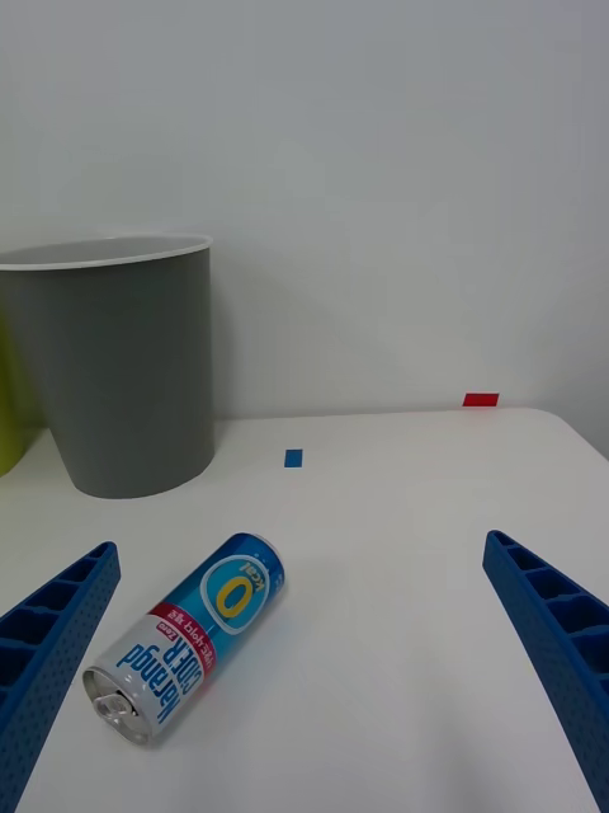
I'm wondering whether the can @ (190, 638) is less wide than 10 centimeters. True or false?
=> true
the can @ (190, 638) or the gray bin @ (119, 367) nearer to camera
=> The can is nearer the lens.
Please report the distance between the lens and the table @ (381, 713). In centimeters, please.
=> 28.8 centimeters, roughly.
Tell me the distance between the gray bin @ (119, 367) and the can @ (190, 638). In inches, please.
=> Best guess: 9.3 inches.
